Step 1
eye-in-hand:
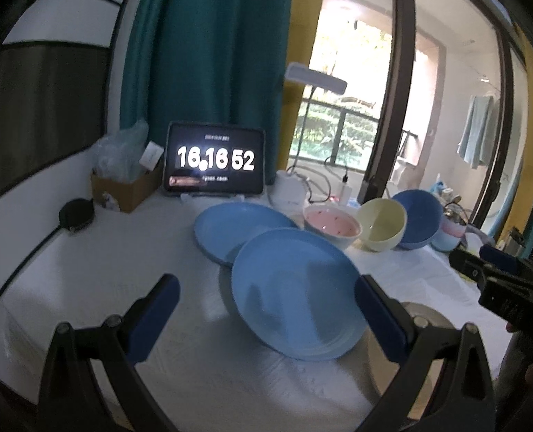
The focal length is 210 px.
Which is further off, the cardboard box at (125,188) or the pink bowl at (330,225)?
the pink bowl
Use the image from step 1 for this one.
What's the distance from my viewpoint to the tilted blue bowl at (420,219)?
17.5 in
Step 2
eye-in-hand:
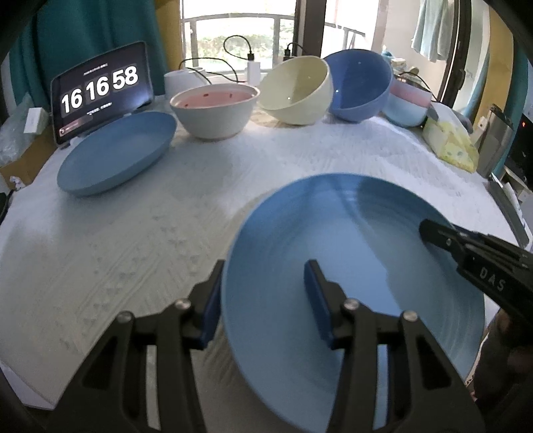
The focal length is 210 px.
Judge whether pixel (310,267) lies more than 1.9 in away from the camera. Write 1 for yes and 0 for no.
1
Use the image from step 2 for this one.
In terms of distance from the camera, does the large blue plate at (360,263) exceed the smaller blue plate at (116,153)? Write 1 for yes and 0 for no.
0
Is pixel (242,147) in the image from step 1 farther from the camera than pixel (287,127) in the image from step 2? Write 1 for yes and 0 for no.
1
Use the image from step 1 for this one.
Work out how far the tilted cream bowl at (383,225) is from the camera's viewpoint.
17.2 in
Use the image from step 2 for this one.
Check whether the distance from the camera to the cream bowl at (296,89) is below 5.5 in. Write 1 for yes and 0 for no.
0
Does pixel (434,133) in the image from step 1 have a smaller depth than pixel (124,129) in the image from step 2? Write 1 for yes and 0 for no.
0
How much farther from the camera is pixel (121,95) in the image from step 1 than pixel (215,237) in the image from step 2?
8.7 in
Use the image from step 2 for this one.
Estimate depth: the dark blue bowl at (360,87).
12.1 in
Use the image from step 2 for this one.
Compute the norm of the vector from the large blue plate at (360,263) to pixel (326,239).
1.3 in
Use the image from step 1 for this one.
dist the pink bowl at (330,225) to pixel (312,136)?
71.5 in
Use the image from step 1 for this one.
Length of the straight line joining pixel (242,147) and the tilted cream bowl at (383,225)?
15.2 in
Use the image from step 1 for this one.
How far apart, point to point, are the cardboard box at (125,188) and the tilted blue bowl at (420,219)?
27.0 in
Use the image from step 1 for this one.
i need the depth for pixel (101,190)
13.5 in
